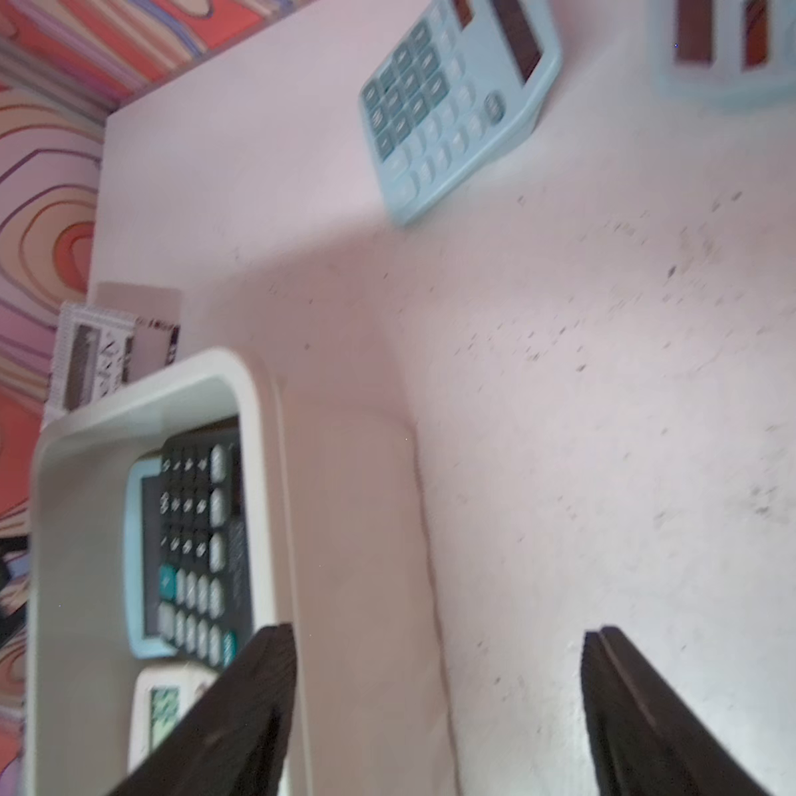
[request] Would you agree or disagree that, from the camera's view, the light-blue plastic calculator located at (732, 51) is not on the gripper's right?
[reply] disagree
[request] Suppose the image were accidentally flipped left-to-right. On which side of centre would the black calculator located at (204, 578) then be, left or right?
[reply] right
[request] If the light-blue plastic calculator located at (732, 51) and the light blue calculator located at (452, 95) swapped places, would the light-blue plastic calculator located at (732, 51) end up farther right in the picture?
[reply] no
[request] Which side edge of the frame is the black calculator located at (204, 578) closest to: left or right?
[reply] left
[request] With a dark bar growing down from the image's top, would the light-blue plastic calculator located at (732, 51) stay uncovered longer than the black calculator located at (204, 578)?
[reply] no
